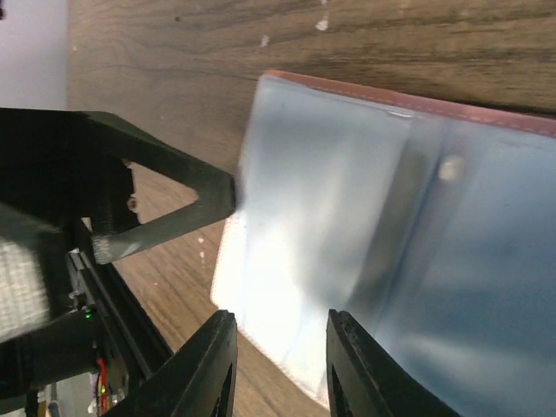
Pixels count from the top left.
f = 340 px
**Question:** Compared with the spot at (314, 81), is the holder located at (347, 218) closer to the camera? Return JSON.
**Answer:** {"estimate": true}

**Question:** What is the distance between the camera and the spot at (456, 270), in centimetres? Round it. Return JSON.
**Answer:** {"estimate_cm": 8}

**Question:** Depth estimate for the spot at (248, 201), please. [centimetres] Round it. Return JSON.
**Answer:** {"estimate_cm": 13}

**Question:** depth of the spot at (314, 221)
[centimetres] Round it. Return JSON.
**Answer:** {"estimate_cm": 11}

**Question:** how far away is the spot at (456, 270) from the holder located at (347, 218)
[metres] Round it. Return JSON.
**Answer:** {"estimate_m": 0.03}

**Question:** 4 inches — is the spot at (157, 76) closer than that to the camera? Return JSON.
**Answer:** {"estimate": false}

